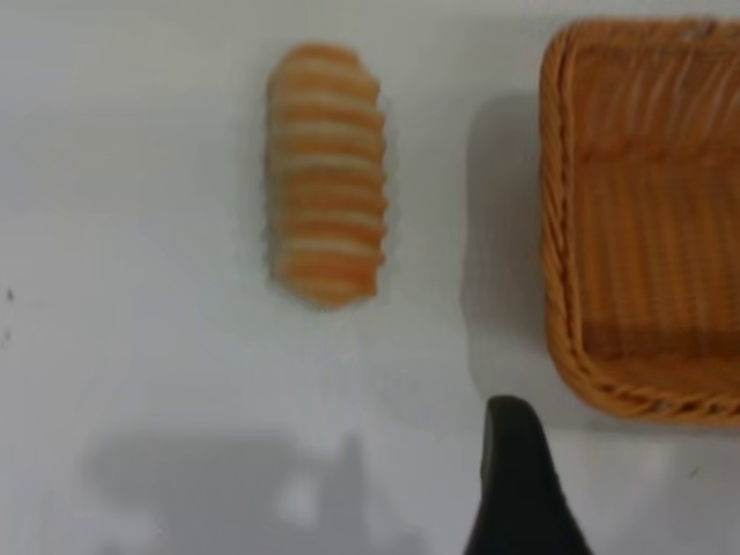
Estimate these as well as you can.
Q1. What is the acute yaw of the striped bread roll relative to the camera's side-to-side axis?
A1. 88°

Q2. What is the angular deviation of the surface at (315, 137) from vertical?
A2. 82°

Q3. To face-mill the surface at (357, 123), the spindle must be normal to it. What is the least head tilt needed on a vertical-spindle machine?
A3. 16°

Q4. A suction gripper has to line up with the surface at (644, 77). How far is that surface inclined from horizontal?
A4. 66°

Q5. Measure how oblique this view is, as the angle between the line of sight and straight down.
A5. 19°

